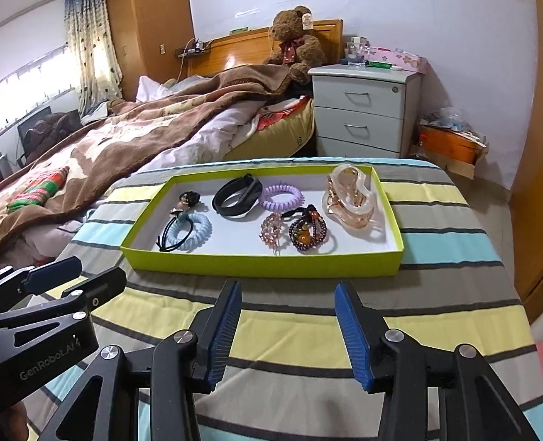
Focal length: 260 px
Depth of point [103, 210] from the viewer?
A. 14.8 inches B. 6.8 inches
A
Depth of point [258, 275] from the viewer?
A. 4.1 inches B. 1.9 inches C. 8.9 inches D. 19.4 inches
C
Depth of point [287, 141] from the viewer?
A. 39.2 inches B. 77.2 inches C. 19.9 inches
A
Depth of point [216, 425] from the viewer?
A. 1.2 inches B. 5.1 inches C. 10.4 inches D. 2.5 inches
B
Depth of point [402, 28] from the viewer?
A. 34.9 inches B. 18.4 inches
A
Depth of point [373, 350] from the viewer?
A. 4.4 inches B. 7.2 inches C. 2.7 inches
C
